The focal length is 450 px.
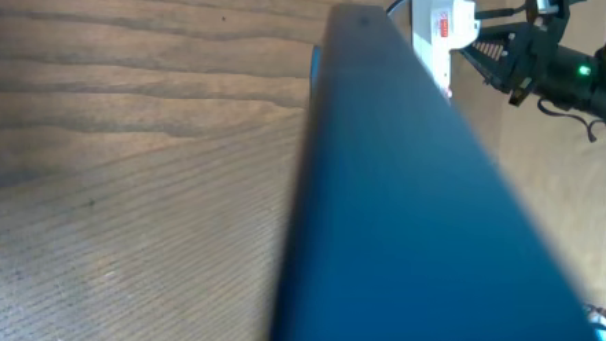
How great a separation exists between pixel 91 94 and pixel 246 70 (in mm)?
97

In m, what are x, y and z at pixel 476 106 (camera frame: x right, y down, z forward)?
(0.278, -0.102, 0.693)

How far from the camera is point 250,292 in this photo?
299 millimetres

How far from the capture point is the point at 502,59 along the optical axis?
45.2 centimetres

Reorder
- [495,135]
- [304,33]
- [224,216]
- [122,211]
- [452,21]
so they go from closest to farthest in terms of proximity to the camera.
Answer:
[122,211] < [224,216] < [304,33] < [452,21] < [495,135]

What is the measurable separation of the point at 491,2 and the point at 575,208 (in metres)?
0.42

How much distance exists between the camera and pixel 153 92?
22.4 cm

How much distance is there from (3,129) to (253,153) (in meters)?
0.14

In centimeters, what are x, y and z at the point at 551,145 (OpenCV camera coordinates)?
(46.9, -4.8, 80.0)

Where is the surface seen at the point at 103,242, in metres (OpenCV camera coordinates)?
(-0.091, 0.033, 0.213)

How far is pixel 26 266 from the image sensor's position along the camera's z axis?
0.614 feet

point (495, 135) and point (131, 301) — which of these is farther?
point (495, 135)

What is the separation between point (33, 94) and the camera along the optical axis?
183 millimetres

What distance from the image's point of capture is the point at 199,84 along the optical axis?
0.811 feet

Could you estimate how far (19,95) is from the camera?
0.18 metres

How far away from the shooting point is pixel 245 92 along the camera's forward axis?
27.5cm

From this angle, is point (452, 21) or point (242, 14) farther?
point (452, 21)

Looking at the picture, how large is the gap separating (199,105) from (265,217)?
0.301ft

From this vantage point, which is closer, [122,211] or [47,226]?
[47,226]

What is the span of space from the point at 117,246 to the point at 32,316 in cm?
4.3

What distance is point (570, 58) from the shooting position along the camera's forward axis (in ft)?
1.41

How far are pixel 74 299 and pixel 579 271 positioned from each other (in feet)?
2.96

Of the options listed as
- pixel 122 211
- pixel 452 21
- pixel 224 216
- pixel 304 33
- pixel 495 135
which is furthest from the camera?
pixel 495 135
